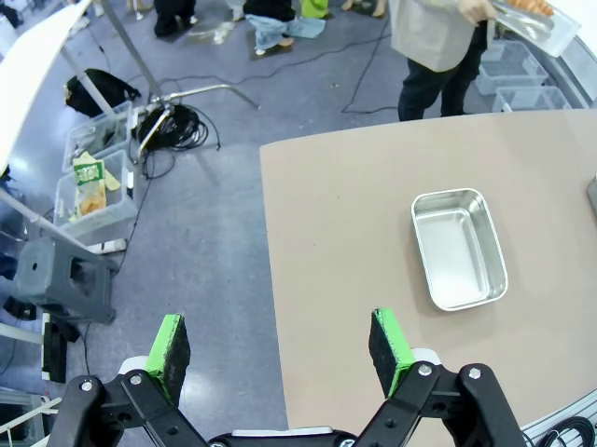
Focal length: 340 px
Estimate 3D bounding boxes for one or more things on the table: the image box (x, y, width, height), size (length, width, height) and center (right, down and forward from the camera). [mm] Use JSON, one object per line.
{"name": "silver metal tray", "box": [411, 188, 96, 123], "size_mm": [185, 118, 45], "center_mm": [253, 37, 494]}

